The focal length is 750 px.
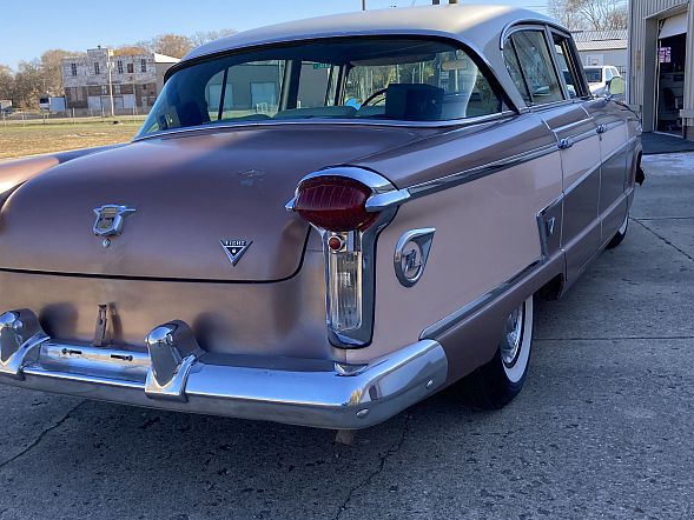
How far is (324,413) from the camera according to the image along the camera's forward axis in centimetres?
223

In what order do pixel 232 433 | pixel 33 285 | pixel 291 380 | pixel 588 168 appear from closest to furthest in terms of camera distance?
pixel 291 380 → pixel 33 285 → pixel 232 433 → pixel 588 168

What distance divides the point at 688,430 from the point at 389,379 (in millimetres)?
1531

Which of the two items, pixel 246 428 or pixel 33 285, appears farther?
pixel 246 428

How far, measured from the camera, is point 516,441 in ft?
10.1

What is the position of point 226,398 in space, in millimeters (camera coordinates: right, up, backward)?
(-374, -430, -2332)

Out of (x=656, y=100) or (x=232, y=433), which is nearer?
(x=232, y=433)

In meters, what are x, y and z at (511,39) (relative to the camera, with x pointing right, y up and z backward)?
(0.83, 1.11, -3.75)

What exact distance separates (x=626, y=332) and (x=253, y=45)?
8.60 ft

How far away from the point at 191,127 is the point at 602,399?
231cm

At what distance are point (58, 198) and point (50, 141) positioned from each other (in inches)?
1265

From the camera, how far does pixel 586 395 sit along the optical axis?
3476mm

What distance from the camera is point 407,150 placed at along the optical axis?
8.51 feet

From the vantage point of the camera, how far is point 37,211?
2.75m

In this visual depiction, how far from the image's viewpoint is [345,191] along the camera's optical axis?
2.18 meters

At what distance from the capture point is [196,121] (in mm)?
3715

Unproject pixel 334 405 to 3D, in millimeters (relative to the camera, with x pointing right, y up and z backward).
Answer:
(-38, -428, -2217)

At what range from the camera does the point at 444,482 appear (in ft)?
9.17

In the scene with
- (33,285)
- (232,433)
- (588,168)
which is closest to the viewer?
(33,285)

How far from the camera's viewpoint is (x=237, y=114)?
145 inches

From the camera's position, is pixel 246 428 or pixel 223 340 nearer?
pixel 223 340

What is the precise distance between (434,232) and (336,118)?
3.42ft

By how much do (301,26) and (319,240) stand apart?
6.30 feet
